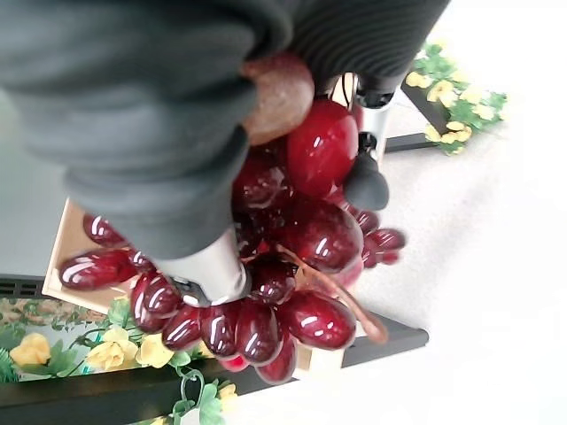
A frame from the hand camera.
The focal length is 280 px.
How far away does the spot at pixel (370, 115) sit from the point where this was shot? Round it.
~12 centimetres

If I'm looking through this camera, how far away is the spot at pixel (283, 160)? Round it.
~10 centimetres

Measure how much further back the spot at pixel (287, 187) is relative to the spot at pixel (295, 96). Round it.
~3 centimetres

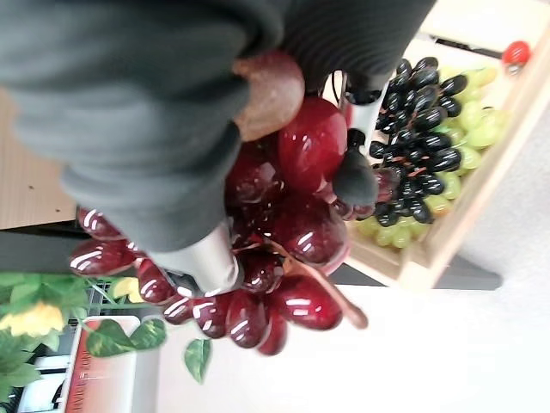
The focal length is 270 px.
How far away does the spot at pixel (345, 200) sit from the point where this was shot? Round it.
~10 centimetres

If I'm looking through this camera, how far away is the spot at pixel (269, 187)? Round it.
~10 centimetres

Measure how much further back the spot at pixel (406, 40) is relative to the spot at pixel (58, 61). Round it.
~4 centimetres

